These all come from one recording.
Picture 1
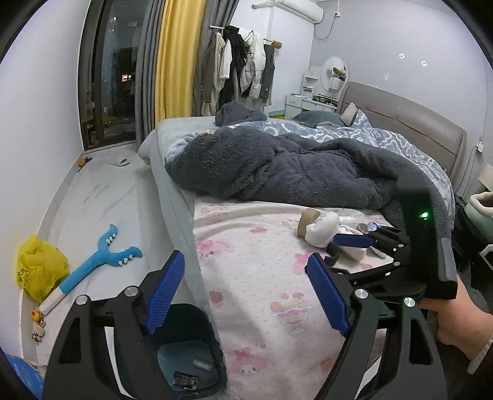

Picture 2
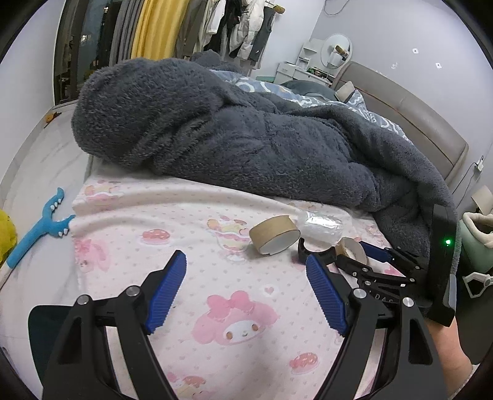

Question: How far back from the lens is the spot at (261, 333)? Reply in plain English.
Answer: It's about 133 millimetres away.

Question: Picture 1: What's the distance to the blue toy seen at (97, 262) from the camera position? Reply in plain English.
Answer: About 634 millimetres.

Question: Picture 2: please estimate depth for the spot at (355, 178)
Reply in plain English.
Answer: Its depth is about 292 millimetres.

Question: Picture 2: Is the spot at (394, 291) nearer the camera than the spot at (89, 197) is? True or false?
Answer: true

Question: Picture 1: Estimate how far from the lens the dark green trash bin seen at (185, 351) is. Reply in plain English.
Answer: Roughly 455 millimetres from the viewpoint.

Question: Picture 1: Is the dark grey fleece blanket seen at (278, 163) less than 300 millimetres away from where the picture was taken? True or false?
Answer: false

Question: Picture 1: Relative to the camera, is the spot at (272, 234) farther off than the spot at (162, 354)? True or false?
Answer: false

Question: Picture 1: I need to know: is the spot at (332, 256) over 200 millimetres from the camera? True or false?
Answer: true

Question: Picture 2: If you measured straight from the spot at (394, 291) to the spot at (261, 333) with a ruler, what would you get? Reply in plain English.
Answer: Straight line: 136 millimetres.

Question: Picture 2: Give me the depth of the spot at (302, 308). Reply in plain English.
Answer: Looks like 161 millimetres.

